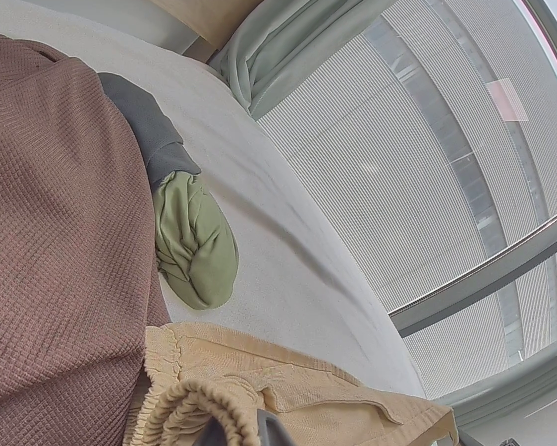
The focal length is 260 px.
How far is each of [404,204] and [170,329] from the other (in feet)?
4.16

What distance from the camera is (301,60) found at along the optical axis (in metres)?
0.95

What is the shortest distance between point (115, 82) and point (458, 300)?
158.1 cm

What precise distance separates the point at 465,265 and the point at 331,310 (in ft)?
3.96

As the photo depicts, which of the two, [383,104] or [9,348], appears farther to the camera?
[383,104]

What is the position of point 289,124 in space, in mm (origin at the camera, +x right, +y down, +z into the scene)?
(56, -441, 1157)

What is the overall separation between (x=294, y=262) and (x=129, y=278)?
0.35 m

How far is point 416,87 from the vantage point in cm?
105.5

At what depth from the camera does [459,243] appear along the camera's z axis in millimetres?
1227

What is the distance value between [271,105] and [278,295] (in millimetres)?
963

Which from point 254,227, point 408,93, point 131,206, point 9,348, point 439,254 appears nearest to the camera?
point 9,348

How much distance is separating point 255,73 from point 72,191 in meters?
1.03

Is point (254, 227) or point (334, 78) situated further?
point (334, 78)

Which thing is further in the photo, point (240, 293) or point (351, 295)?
point (351, 295)

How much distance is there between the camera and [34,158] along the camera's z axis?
94 mm

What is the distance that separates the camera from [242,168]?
1.682ft

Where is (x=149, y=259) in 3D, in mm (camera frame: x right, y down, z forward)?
(-83, 21, 152)

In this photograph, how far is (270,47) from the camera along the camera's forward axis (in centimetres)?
90.9

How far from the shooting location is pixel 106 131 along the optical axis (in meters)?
0.16

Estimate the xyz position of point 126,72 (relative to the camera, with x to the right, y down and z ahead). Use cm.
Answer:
(-22.7, -25.2, 34.5)

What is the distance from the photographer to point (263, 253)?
36.9 cm

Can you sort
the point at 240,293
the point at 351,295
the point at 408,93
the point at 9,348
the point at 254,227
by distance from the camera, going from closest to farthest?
1. the point at 9,348
2. the point at 240,293
3. the point at 254,227
4. the point at 351,295
5. the point at 408,93

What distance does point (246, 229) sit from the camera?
1.221 feet
